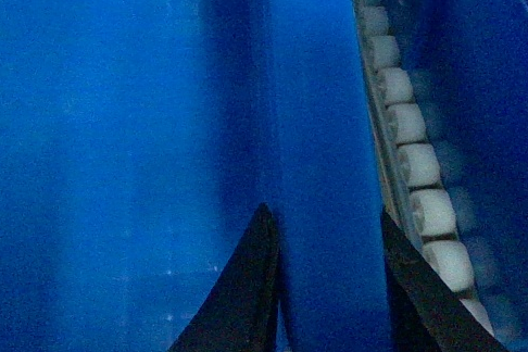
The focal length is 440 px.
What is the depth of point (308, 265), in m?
0.073
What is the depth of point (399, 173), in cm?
29.6
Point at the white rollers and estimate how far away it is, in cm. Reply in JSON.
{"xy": [423, 170], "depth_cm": 29.9}
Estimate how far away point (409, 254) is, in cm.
7.9
